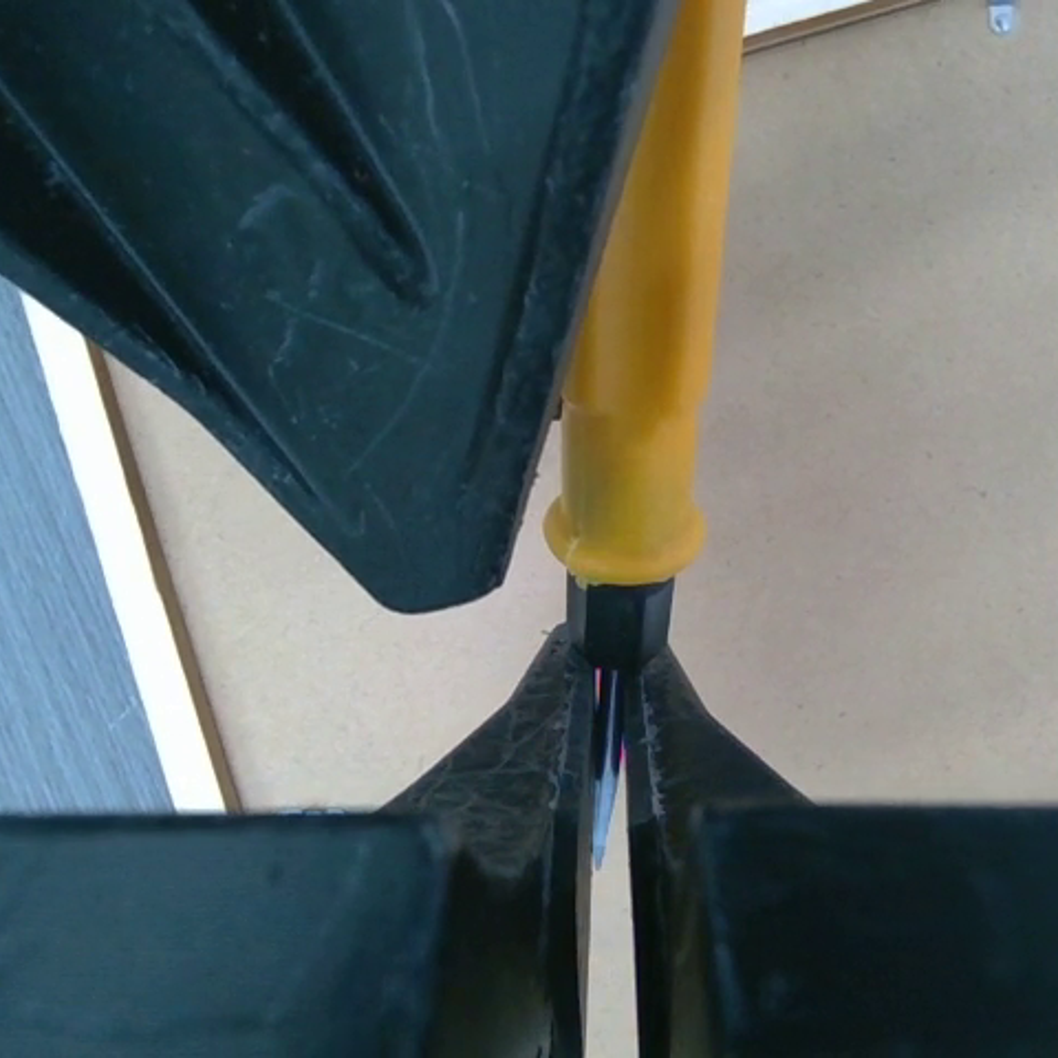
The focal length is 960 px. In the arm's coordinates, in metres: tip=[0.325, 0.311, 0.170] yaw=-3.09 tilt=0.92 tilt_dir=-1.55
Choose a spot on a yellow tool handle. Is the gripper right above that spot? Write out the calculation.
Yellow tool handle: at (624, 527)
Spot straight below the gripper: (597, 622)
Error right in the picture ≈ 0.001 m
Error up in the picture ≈ 0.018 m
Picture right, in the arm's axes = (cos(yaw), sin(yaw)) = (cos(-3.09), sin(-3.09)) = (-0.999, -0.052)
Picture up, in the arm's axes = (-sin(yaw), cos(yaw)) = (0.052, -0.999)
Move = error right × picture right + error up × picture up = 0.001 × (-0.999, -0.052) + 0.018 × (0.052, -0.999) = (0.000, -0.018) m
New position = tip + move = (0.325, 0.311) + (0.000, -0.018) = (0.325, 0.293) m
Length of the move = √(0.000² + (-0.018)²) = 0.018 m
Lined up (within 0.02 m)? 0.018 < 0.02, so yes
